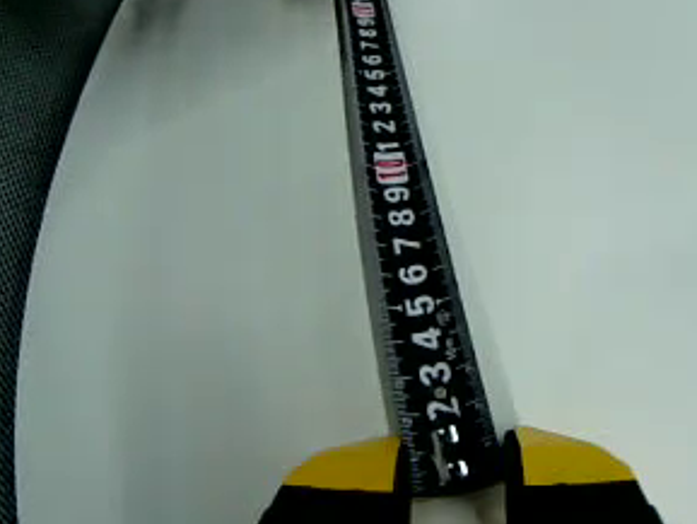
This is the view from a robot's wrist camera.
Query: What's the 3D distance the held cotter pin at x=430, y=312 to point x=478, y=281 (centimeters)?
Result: I can't answer that: there isn't a held cotter pin in the photo.
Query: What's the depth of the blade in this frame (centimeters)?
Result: The blade is at a depth of 15.5 cm.
